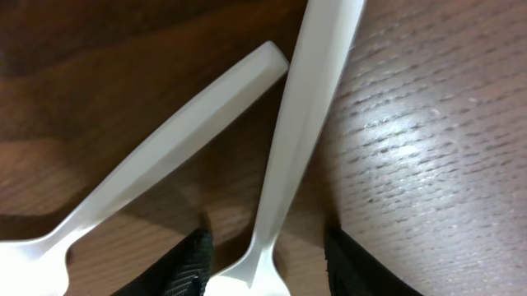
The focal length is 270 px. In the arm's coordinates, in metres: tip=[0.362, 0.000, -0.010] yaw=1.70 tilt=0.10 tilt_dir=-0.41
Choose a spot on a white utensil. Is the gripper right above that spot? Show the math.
White utensil: at (34, 271)
Spot straight below the gripper: (262, 241)
Offset right in the picture: about -0.088 m
Offset up in the picture: about -0.018 m
Picture right, in the arm's axes = (cos(yaw), sin(yaw)) = (cos(1.70), sin(1.70)) = (-0.129, 0.992)
Picture up, in the arm's axes = (-sin(yaw), cos(yaw)) = (-0.992, -0.129)
Move = offset right * picture right + offset up * picture up = -0.088 * (-0.129, 0.992) + (-0.018) * (-0.992, -0.129) = (0.029, -0.085) m
Goal = tip + move = (0.362, 0.000) + (0.029, -0.085) = (0.391, -0.085) m
Distance to move = sqrt(0.029^2 + (-0.085)^2) = 0.090 m
Lined up (within 0.02 m)? 0.090 >= 0.02, so no
